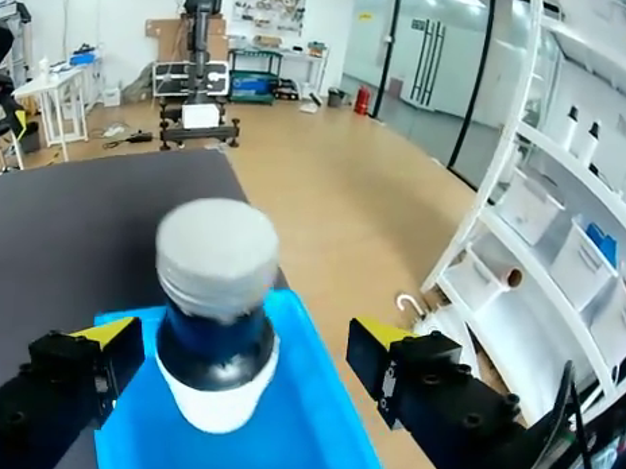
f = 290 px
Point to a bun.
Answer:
I'd need a view that shows the bun, and this one doesn't.
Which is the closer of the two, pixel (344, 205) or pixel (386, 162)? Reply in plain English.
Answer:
Looking at pixel (344, 205) and pixel (386, 162), what sits nearer the lens is pixel (344, 205).
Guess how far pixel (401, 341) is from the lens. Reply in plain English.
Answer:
Along the camera's viewing axis, pixel (401, 341) is 0.08 metres out.
